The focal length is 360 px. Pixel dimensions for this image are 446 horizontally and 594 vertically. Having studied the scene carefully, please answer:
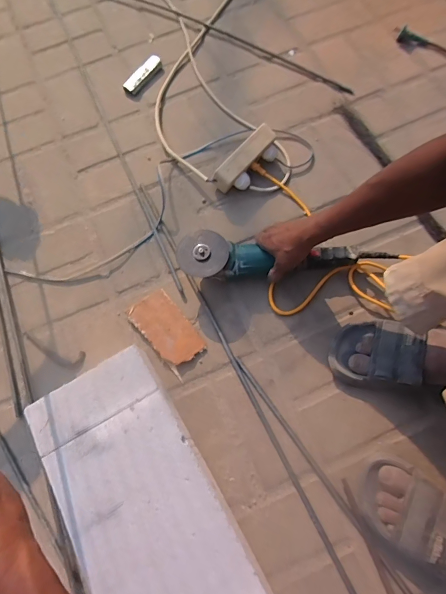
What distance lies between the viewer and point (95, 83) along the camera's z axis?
865 mm

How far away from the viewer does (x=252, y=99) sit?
0.834m

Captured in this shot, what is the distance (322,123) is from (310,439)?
2.127 ft

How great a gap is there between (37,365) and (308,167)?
0.665m

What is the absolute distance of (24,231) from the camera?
0.754m

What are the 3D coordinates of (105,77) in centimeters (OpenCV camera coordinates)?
(-28.4, -53.2, 87.2)

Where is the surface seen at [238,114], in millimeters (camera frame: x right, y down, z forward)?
(34, -409, 808)

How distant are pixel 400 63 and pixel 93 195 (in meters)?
0.740

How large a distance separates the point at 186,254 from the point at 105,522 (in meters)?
0.428

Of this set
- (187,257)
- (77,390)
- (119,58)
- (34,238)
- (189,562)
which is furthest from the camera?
(119,58)

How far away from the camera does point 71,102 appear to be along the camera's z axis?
2.813 feet

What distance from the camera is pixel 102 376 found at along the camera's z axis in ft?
1.893

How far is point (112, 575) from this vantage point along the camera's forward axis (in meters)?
0.486

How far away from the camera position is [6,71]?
35.29 inches

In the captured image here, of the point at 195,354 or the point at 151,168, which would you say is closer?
the point at 195,354

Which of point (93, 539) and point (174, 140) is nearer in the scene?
point (93, 539)

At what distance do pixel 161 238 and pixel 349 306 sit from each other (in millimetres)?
389

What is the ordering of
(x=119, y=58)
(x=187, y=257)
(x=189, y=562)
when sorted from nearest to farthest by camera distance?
(x=189, y=562)
(x=187, y=257)
(x=119, y=58)

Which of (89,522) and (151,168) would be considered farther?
(151,168)

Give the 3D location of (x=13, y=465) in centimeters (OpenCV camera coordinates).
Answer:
(-35.3, 28.5, 60.7)

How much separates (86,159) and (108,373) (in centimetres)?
50.8

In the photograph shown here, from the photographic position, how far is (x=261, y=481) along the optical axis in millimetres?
585

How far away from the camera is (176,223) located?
2.448ft
